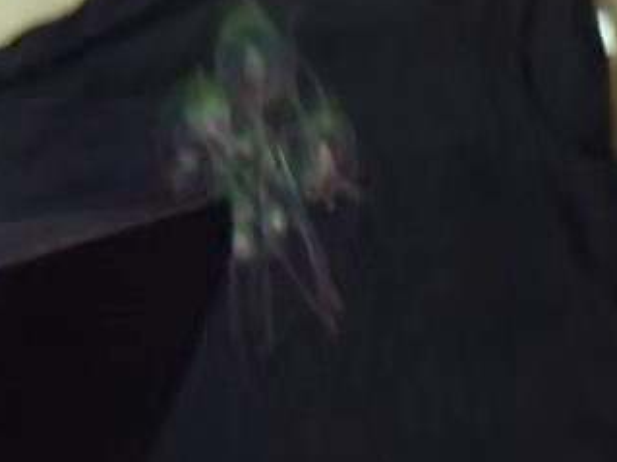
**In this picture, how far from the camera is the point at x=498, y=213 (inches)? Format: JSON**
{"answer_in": 13.1}

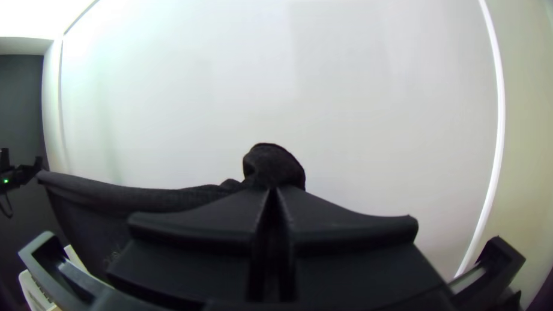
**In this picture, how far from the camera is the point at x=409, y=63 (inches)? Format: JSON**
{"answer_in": 14.5}

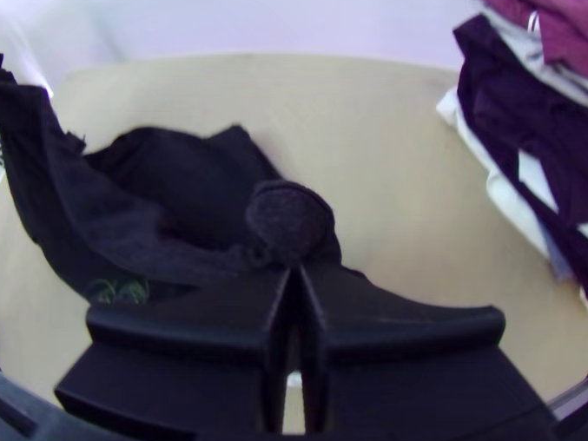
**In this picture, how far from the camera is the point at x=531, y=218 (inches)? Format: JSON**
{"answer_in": 9.5}

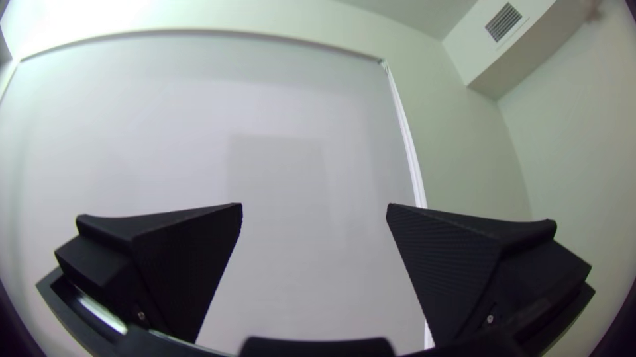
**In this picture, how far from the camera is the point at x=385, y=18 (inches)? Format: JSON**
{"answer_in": 39.5}

